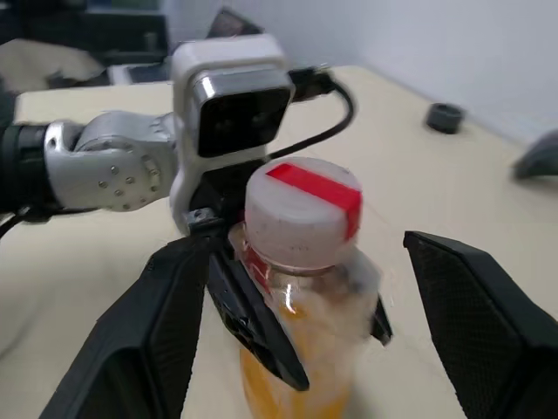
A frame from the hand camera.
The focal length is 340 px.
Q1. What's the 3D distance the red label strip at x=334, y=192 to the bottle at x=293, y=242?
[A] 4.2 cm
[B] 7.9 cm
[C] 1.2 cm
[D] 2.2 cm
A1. D

